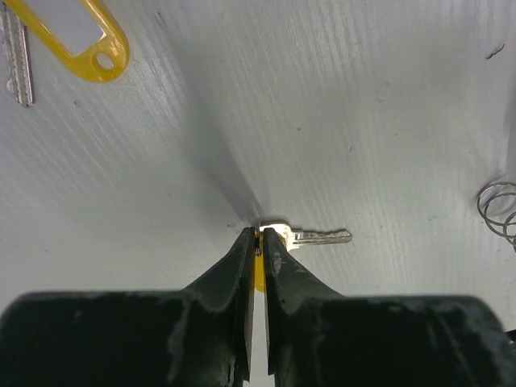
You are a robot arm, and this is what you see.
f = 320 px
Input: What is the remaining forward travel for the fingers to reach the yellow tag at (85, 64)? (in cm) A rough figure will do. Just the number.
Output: 2
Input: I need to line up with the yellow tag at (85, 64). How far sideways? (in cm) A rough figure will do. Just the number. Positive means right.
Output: -6
